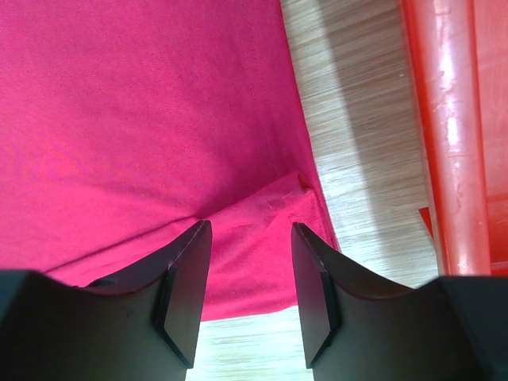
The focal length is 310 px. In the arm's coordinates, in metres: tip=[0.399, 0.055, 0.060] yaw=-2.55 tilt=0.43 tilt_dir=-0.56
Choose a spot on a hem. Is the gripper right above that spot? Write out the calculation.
Hem: pixel (262, 215)
Where the gripper would land: (260, 197)
Offset right in the picture ~ 0.002 m
Offset up in the picture ~ -0.010 m
Picture right, in the arm's axes = (cos(yaw), sin(yaw)) = (cos(-2.55), sin(-2.55)) = (-0.830, -0.558)
Picture up, in the arm's axes = (-sin(yaw), cos(yaw)) = (0.558, -0.830)
Move = offset right * picture right + offset up * picture up = 0.002 * (-0.830, -0.558) + (-0.010) * (0.558, -0.830) = (-0.007, 0.007) m
New position = tip + move = (0.399, 0.055) + (-0.007, 0.007) = (0.392, 0.062) m
Distance to move = sqrt((-0.007)**2 + 0.007**2) = 0.010 m
Lined up (within 0.02 m)? 0.010 < 0.02, so yes
